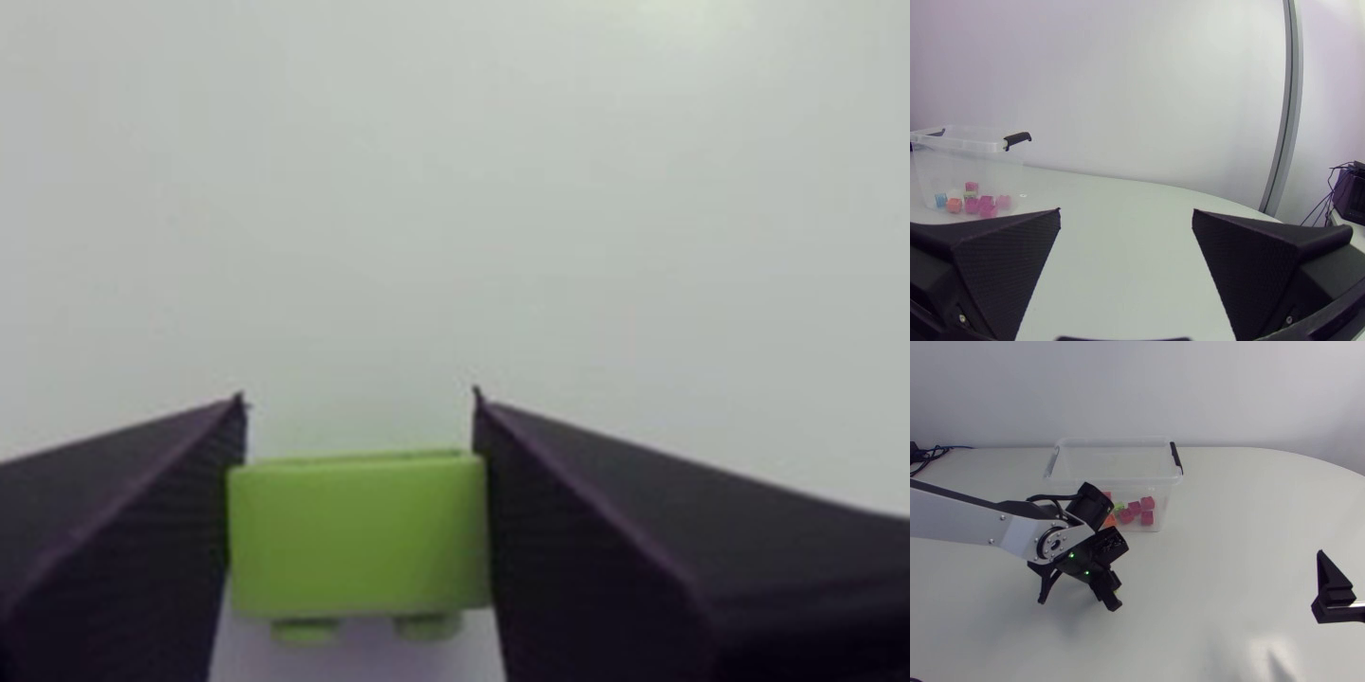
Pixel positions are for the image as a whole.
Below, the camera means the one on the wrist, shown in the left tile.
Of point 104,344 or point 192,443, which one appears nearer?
point 192,443

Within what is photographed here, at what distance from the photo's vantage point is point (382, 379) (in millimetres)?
134

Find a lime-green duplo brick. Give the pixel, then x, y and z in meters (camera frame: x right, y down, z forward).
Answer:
[360,542], at (-0.011, 0.025, 0.102)

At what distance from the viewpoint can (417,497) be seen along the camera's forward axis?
102 millimetres

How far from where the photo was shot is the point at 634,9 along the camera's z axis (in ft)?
0.466

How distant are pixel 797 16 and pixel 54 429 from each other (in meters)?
0.150

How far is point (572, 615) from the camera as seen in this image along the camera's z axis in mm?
71

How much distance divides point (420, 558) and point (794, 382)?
71 mm

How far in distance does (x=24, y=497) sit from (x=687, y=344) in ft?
0.341

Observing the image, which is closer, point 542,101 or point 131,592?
point 131,592

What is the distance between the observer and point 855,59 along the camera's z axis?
0.143m

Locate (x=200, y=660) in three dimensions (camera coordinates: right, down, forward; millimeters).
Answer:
(-27, 37, 89)

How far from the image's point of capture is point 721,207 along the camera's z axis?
139 mm

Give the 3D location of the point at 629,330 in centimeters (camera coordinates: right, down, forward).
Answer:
(2.8, -0.1, 13.6)

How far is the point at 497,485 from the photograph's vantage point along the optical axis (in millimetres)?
98

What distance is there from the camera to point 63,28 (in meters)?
0.138

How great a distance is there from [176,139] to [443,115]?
1.78 inches
